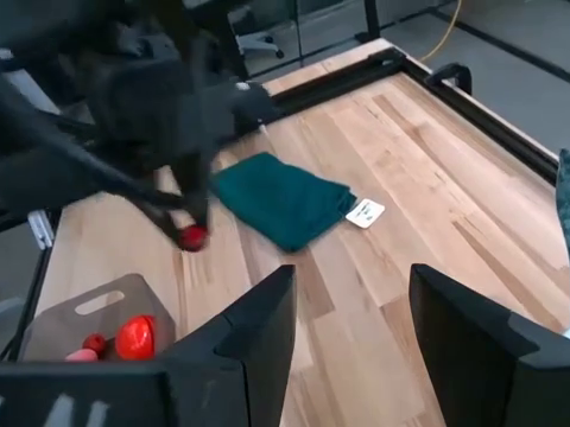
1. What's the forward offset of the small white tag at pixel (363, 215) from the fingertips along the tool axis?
I'd say 40.4 centimetres.
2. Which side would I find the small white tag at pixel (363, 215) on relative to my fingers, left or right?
Right, that's it.
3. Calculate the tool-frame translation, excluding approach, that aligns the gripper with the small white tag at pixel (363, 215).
Go 4.6 centimetres to the right and 13.5 centimetres down.
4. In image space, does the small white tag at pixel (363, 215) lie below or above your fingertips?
In the shot, the small white tag at pixel (363, 215) is above the fingertips.
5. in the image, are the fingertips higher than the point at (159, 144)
No.
